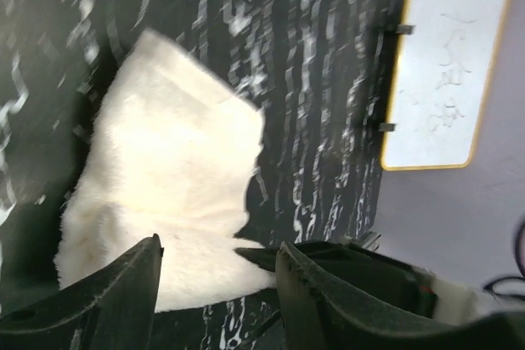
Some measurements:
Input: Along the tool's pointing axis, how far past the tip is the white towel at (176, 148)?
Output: 8.6 centimeters.
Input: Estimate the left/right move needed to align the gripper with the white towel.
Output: Left by 2.6 centimeters.
